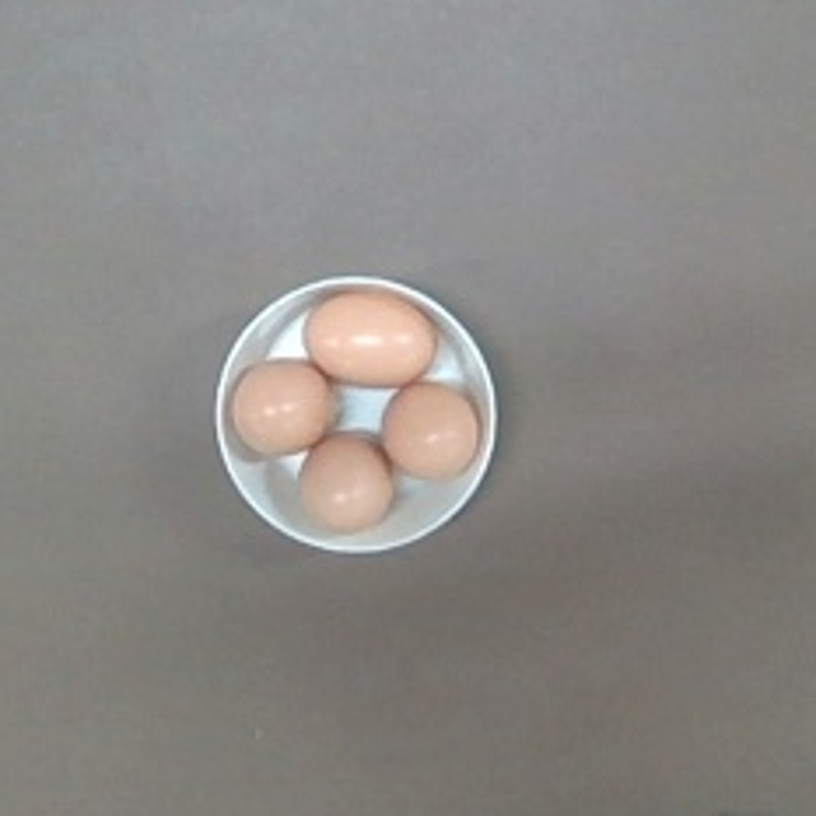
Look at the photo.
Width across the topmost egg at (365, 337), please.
~39 mm

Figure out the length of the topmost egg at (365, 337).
~55 mm

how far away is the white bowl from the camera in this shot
~586 mm

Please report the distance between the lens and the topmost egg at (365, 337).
~570 mm

